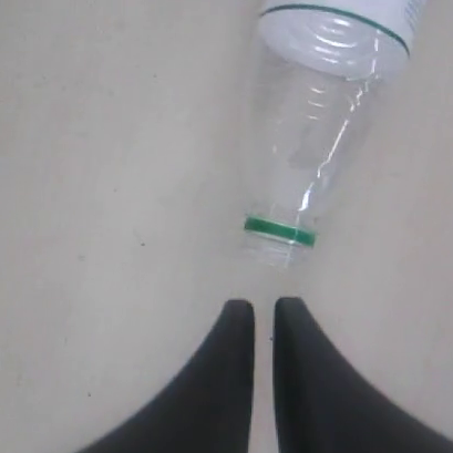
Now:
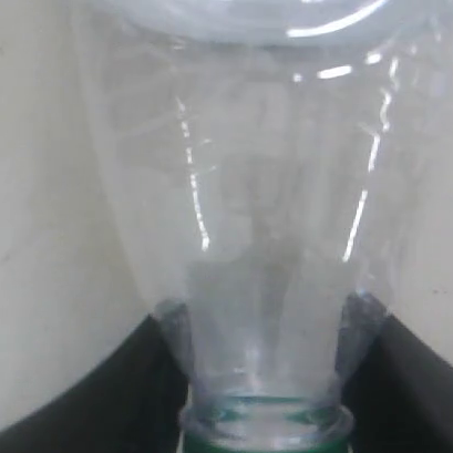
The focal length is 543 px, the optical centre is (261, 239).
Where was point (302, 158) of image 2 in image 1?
[338, 113]
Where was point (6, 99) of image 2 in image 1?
[196, 63]
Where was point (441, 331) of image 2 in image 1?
[396, 208]
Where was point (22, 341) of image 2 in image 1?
[186, 181]
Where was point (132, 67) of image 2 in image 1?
[258, 56]
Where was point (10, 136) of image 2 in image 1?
[195, 82]
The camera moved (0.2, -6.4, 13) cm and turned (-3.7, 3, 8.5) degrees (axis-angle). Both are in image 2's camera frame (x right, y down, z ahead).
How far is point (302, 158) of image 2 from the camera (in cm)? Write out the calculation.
In image 1: (338, 113)
Lens distortion: small
Without the rotation = (338, 113) rotated by (3.7, -3, -8.5) degrees = (288, 68)
Shift in y = 68 - 158 = -90 px
Pixels from centre = 68 - 239 = -171 px
Depth = (focal length · move down - pixels from centre · move ahead) / shift = (543 · (-6.4) - (-171) · 13) / (-90) = (-3475.2 - (-2223)) / (-90) = -1252.2 / (-90) = 13.9 cm
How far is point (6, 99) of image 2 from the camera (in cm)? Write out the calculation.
In image 1: (196, 63)
Lens distortion: small
Without the rotation = (196, 63) rotated by (3.7, -3, -8.5) degrees = (136, 36)
Shift in x = 136 - 6 = 130 px
Pixels from centre = 136 - 261 = -125 px
Depth = (focal length · move right - pixels from centre · move ahead) / shift = (543 · 0.2 - (-125) · 13) / 130 = (108.6 - (-1625)) / 130 = 1733.6 / 130 = 13.3 cm
